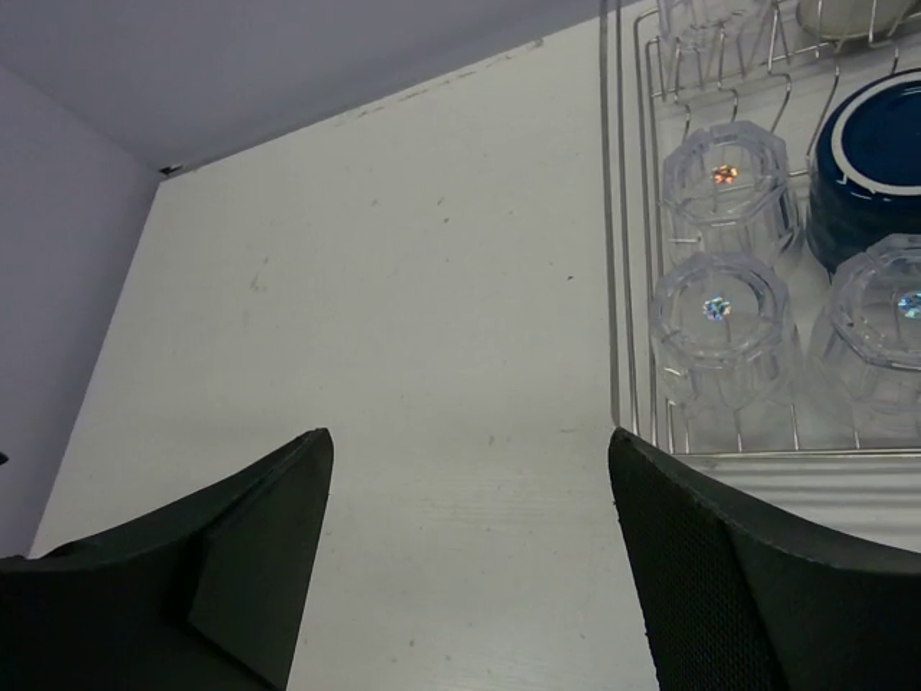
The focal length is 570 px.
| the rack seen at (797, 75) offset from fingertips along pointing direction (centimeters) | 35.6 |
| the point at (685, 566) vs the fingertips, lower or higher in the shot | lower |
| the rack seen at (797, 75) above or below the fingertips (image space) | above |
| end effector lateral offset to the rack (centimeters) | right 25.0 |
